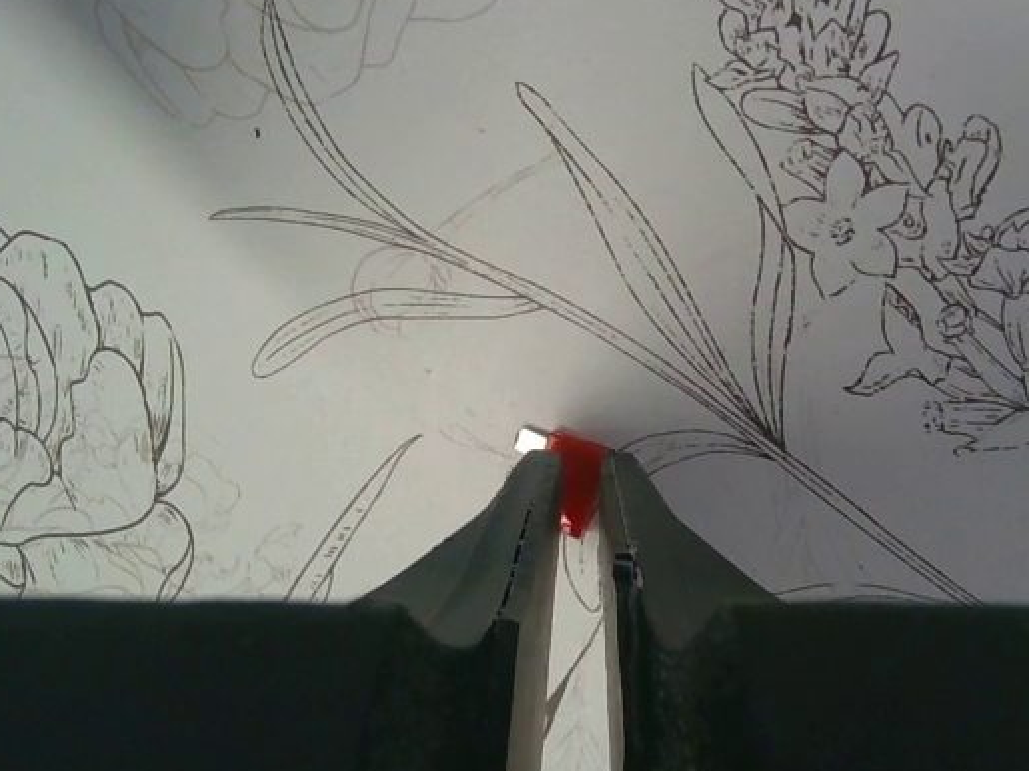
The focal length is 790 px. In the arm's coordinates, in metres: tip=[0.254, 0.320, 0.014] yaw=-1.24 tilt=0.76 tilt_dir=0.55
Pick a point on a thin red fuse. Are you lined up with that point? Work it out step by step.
Thin red fuse: pixel (580, 454)
Going straight down, the gripper lands at: (566, 462)
Error right in the picture ~ 0.003 m
Error up in the picture ~ 0.001 m
Picture right, in the arm's axes = (cos(yaw), sin(yaw)) = (cos(-1.24), sin(-1.24)) = (0.325, -0.946)
Picture up, in the arm's axes = (-sin(yaw), cos(yaw)) = (0.946, 0.325)
Move = error right * picture right + error up * picture up = 0.003 * (0.325, -0.946) + 0.001 * (0.946, 0.325) = (0.002, -0.003) m
New position = tip + move = (0.254, 0.320) + (0.002, -0.003) = (0.256, 0.317) m
Length of the move = sqrt(0.002**2 + (-0.003)**2) = 0.004 m
Lined up (within 0.02 m)? 0.004 < 0.02, so yes
